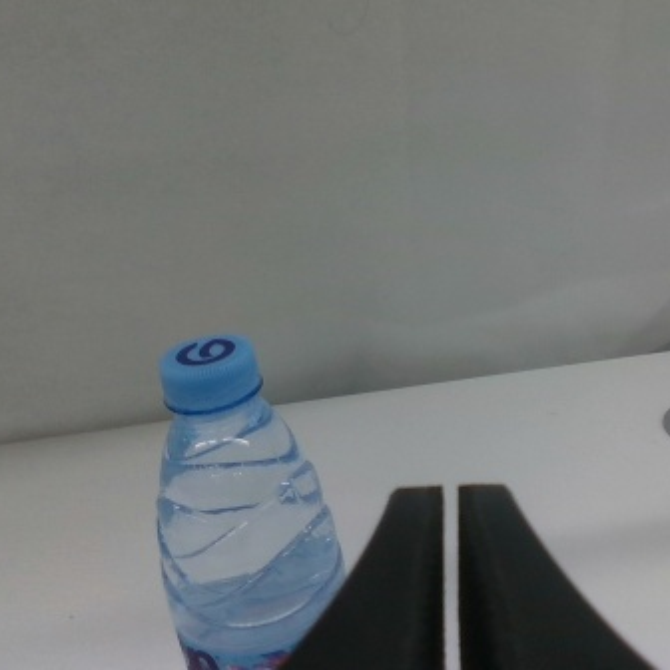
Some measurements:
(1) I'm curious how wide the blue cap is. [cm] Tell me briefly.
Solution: The estimated width of the blue cap is 3 cm.
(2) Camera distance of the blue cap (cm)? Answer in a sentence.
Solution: The camera is separated from the blue cap by 27 cm.
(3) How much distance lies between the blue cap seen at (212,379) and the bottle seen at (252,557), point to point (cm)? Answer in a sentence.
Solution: The real-world distance between the blue cap seen at (212,379) and the bottle seen at (252,557) is approximately 6 cm.
